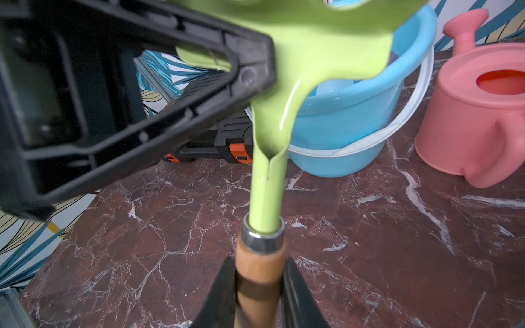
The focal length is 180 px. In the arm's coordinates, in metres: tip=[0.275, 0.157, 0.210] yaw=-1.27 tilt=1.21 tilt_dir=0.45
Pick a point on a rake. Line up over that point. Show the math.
Rake: pixel (259, 255)
Spot straight below the gripper: (259, 266)
Error right in the image ≈ 0.011 m
Error up in the image ≈ -0.004 m
Image right, in the arm's axes = (cos(yaw), sin(yaw)) = (cos(-1.27), sin(-1.27)) = (0.296, -0.955)
Image up, in the arm's axes = (-sin(yaw), cos(yaw)) = (0.955, 0.296)
Move = error right * image right + error up * image up = 0.011 * (0.296, -0.955) + (-0.004) * (0.955, 0.296) = (-0.001, -0.012) m
New position = tip + move = (0.275, 0.157) + (-0.001, -0.012) = (0.274, 0.145) m
Length of the move = sqrt((-0.001)^2 + (-0.012)^2) = 0.012 m
Lined up before the move (within 0.02 m)? 0.012 < 0.02, so yes
